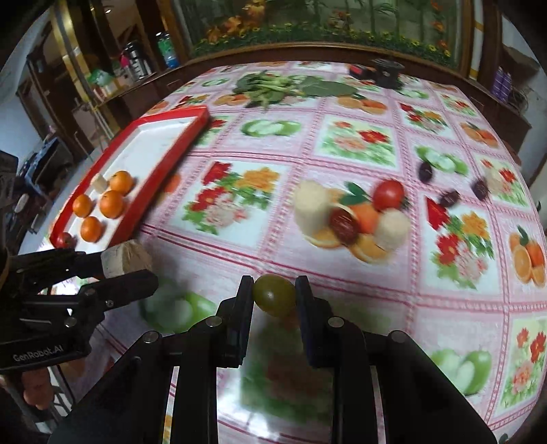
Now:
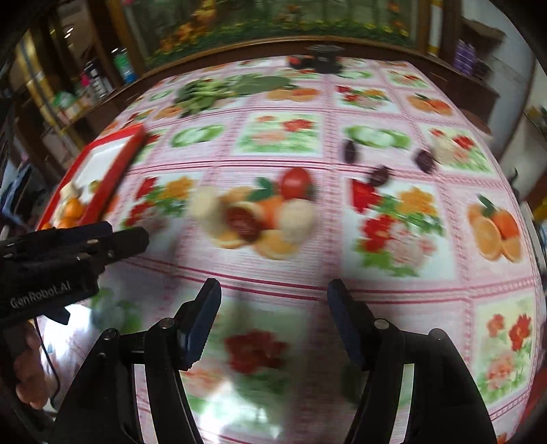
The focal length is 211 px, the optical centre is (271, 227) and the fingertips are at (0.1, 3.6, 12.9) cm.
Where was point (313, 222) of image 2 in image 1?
[405, 233]
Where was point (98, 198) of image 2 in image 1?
[156, 176]
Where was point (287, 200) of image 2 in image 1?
[385, 209]
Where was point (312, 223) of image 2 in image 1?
[405, 234]
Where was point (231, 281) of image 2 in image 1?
[327, 280]
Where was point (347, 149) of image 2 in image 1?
[423, 169]
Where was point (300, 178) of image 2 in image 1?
[395, 190]
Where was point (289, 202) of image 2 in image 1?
[389, 211]
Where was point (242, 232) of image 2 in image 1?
[344, 234]
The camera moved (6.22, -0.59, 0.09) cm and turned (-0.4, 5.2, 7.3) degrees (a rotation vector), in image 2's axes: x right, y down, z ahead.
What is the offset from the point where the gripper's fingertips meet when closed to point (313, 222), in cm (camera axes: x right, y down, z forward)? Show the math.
Match in image 1: (405, 233)
Lens distortion: too large to triangulate
Depth ≈ 14.6 cm
Right of the camera = (x − centre x) × depth / focal length = (313 − 271) × 14.6 / 211 = 2.9 cm
Down from the camera = (y − centre y) × depth / focal length = (222 − 227) × 14.6 / 211 = -0.3 cm
From the fingertips = (right, down, depth) − fingertips = (2.9, -0.3, 14.6) − (0.1, 3.6, 12.9) = (2.8, -3.9, 1.7) cm
Between the fingers? no
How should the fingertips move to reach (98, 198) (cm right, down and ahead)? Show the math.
Match in image 1: (156, 176)
Lens distortion: too large to triangulate
Depth ≈ 20.2 cm
Right of the camera ≈ -22.3 cm
Down from the camera ≈ -3.7 cm
From the fingertips = (right, down, depth) − fingertips = (-22.3, -3.7, 20.2) − (0.1, 3.6, 12.9) = (-22.4, -7.3, 7.3) cm
Between the fingers? no
